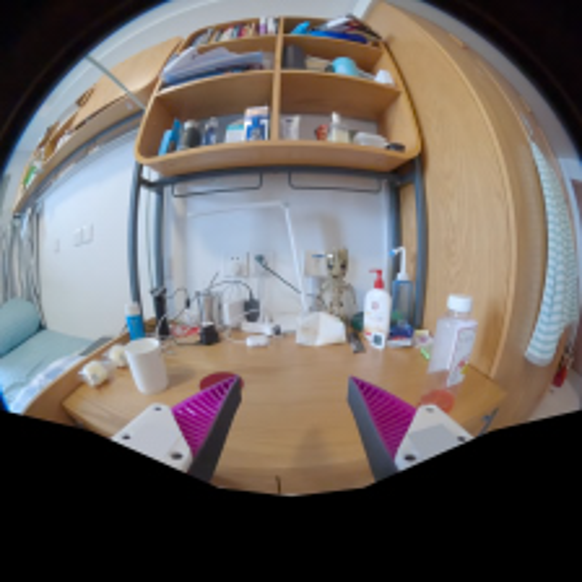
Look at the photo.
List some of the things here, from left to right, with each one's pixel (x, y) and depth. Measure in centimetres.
- blue bottle: [136, 328]; 49.1 cm
- white cup: [144, 357]; 31.7 cm
- red round coaster: [209, 380]; 40.1 cm
- black power adapter: [209, 333]; 57.2 cm
- clear plastic bottle: [211, 128]; 47.8 cm
- black power adapter: [250, 307]; 67.8 cm
- crumpled white tissue: [315, 328]; 58.2 cm
- clear plastic bottle: [339, 131]; 46.1 cm
- white pump bottle: [378, 307]; 55.8 cm
- blue bottle: [401, 307]; 69.3 cm
- clear plastic bottle: [455, 331]; 23.3 cm

